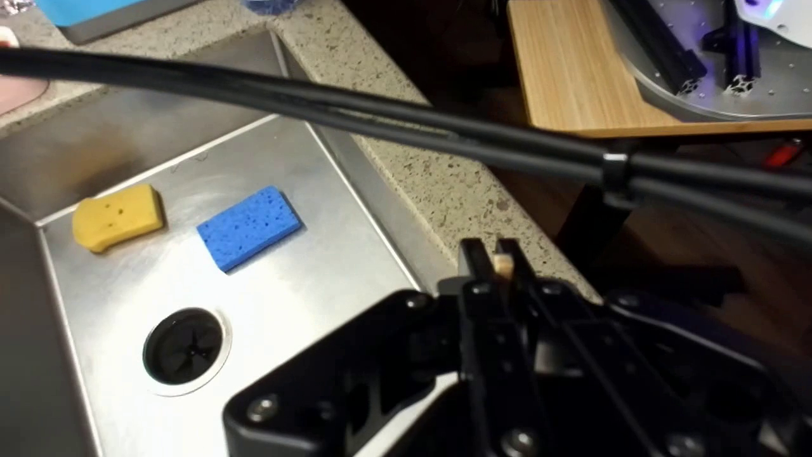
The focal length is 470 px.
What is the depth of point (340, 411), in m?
0.087
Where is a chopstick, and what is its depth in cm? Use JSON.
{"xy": [503, 266], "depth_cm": 15.6}
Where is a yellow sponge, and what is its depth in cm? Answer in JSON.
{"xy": [119, 217], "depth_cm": 59.1}
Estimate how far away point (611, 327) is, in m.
0.103
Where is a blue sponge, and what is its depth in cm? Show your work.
Position in the image: (248, 229)
Opposite edges: (209, 251), (290, 204)
Apparent size = sqrt((290 - 209)^2 + (251 - 204)^2) = 94 px
Physical size ≈ 11.3 cm
Depth = focal length * physical size / apparent size = 470 * 11.3 / 94 = 56.5 cm
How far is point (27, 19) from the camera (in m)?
0.557
